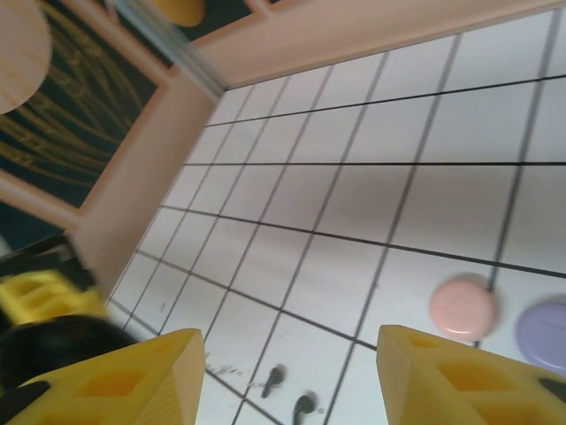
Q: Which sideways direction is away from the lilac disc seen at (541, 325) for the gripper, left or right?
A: left
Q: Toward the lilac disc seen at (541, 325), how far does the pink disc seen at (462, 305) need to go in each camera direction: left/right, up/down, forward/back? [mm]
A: 36 right; 4 down; 35 back
